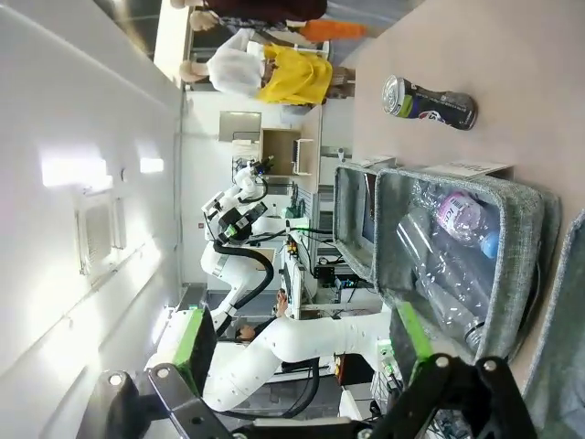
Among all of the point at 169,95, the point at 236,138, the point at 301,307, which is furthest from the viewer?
the point at 236,138

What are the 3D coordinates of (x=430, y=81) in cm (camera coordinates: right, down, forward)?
(24.6, -25.9, 52.0)

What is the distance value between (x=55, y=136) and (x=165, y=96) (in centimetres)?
285.5

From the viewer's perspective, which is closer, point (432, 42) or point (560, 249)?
point (560, 249)

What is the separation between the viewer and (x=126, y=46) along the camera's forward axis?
2867 millimetres

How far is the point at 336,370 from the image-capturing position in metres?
2.324

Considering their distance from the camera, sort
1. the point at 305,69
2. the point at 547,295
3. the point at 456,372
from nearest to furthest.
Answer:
1. the point at 456,372
2. the point at 547,295
3. the point at 305,69

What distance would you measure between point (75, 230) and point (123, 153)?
121.3cm

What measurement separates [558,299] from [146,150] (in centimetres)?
426.3

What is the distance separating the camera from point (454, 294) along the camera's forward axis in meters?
0.456

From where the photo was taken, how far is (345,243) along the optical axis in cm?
87.7

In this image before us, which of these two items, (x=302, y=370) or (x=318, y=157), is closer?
(x=318, y=157)

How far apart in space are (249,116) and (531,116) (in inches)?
218.69

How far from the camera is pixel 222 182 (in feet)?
17.936

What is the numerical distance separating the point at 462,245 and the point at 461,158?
132 mm

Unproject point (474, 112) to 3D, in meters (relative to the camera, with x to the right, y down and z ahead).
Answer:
(0.257, -0.163, 0.403)

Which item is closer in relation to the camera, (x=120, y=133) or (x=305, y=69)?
(x=305, y=69)

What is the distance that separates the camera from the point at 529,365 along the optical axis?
291 mm

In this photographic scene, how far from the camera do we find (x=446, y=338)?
394mm

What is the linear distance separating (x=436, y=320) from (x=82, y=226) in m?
2.682

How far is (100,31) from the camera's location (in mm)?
2254

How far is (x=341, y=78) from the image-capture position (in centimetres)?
231.8

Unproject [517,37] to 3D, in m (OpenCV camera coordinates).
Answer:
(0.277, -0.233, 0.294)
